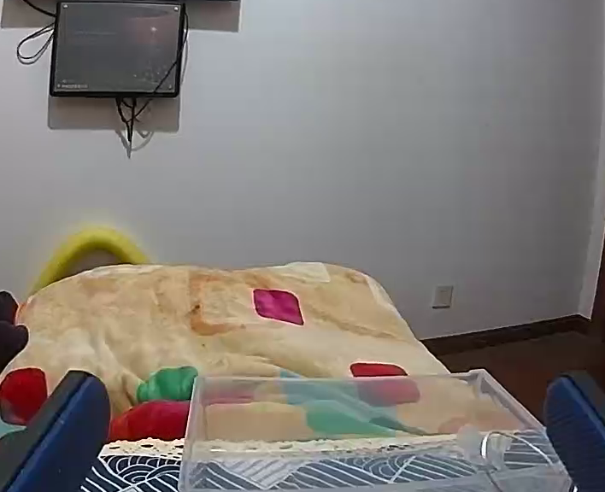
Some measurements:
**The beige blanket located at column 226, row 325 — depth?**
~32.0 inches.

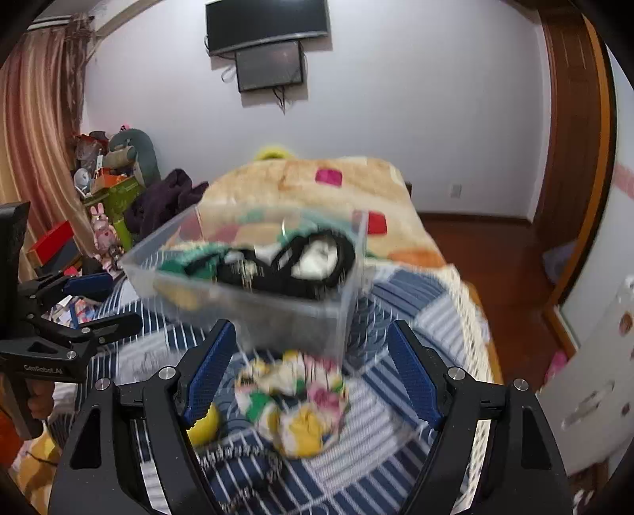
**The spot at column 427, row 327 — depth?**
~7.8 inches.

